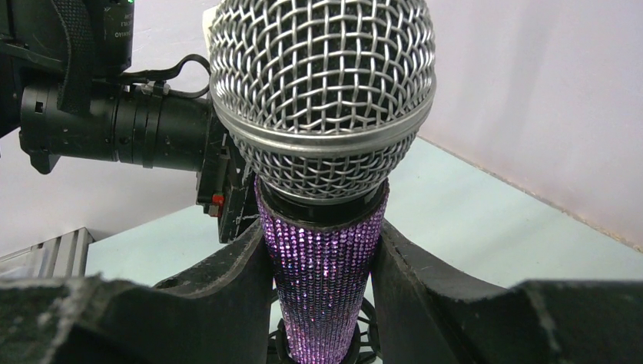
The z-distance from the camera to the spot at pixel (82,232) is 25 inches.
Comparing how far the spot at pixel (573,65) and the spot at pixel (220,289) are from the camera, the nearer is the spot at pixel (220,289).
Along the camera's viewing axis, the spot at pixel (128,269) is 21 inches out.
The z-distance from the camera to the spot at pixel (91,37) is 7 inches.
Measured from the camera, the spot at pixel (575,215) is 20 inches away.
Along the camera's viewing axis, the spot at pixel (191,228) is 24 inches out.
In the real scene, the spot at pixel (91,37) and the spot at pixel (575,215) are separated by 25 inches, point to point.
